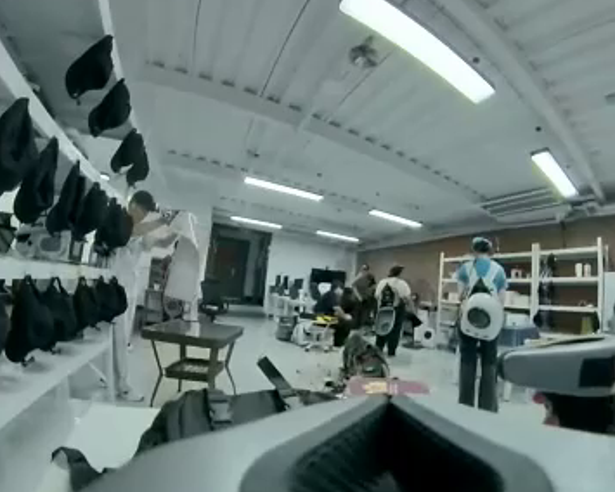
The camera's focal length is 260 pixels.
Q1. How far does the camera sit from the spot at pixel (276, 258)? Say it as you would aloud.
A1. five hundred thirty-four centimetres

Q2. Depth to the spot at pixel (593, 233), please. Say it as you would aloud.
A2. two hundred thirty-two centimetres

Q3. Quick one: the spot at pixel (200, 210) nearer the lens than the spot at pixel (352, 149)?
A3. nope

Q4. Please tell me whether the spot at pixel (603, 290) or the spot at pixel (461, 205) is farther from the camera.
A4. the spot at pixel (461, 205)

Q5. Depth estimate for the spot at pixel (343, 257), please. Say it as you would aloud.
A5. five hundred fifty-two centimetres

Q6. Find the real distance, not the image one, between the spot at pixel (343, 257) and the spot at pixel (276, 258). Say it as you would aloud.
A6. one hundred thirty-nine centimetres

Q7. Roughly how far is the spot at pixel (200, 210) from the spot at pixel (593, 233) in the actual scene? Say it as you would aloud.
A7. six hundred eighty centimetres

